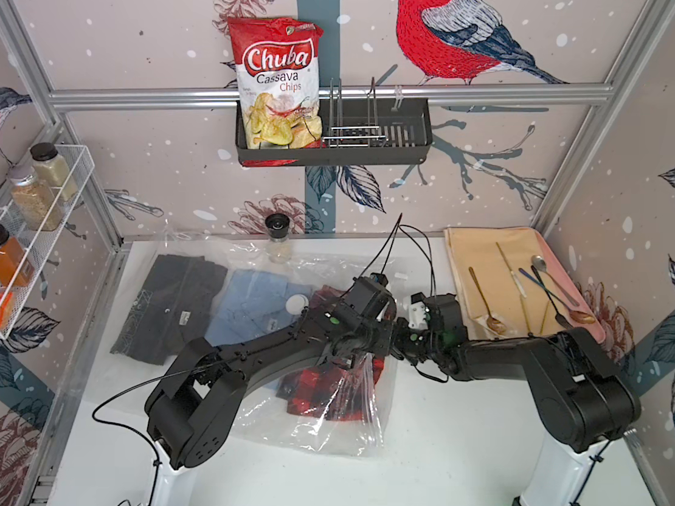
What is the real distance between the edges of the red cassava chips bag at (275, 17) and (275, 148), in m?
0.233
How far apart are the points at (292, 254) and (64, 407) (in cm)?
64.3
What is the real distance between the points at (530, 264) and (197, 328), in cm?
85.9
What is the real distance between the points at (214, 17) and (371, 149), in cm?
40.6
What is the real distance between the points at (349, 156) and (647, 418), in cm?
81.6
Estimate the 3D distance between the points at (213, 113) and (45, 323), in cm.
60.5
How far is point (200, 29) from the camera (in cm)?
88.0
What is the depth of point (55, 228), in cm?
81.9
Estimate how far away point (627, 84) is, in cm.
91.9
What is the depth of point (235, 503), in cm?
82.0
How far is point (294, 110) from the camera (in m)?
0.862
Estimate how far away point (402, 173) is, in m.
1.169
